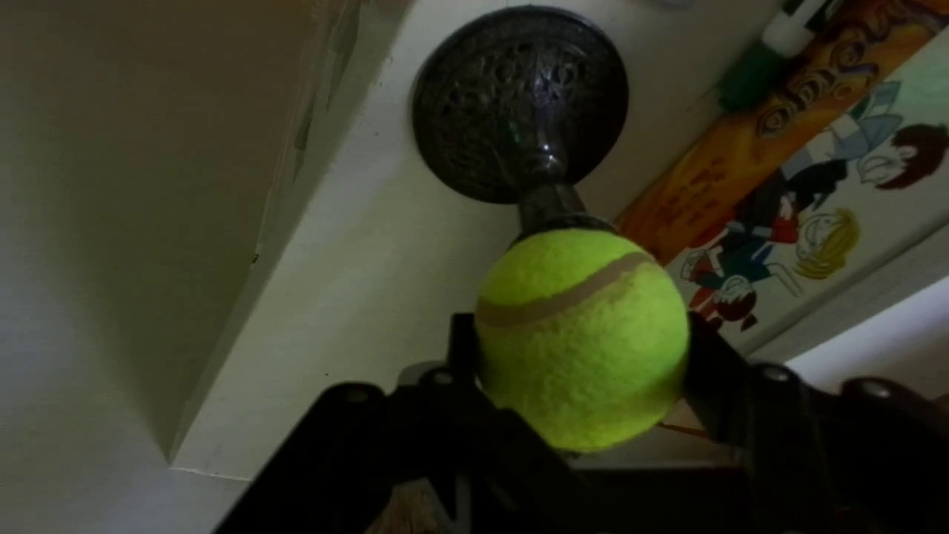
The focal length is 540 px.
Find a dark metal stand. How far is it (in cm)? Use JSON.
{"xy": [511, 103], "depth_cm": 21.4}
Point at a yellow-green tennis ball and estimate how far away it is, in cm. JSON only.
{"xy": [583, 340], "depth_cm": 13.3}
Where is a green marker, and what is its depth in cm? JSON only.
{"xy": [764, 67], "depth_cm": 21.8}
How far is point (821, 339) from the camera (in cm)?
17.5
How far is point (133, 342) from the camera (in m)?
0.491
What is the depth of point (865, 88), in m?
0.197
